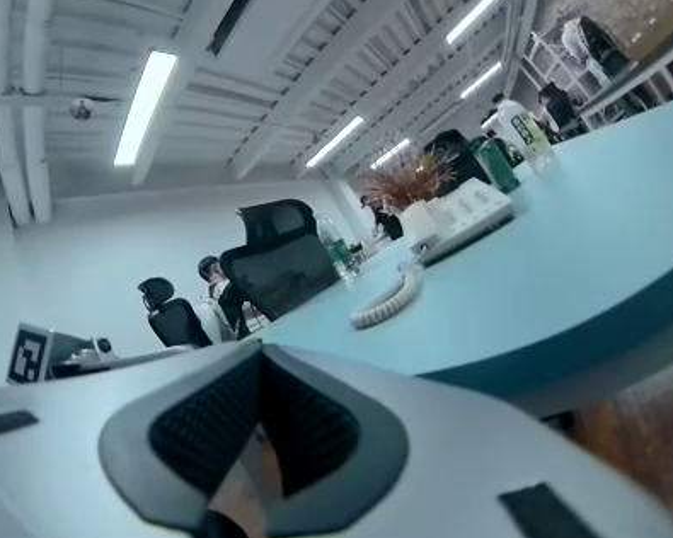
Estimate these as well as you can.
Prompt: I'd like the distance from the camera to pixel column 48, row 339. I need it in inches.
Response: 5.6 inches, roughly.

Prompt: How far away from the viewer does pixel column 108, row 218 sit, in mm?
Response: Estimated at 2189 millimetres.

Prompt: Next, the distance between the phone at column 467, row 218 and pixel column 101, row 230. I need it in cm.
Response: That's roughly 330.2 centimetres.

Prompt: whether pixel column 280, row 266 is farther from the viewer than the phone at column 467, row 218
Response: yes

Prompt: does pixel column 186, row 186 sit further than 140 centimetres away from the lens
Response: yes

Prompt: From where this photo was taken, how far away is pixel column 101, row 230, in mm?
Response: It's roughly 2106 millimetres from the lens.

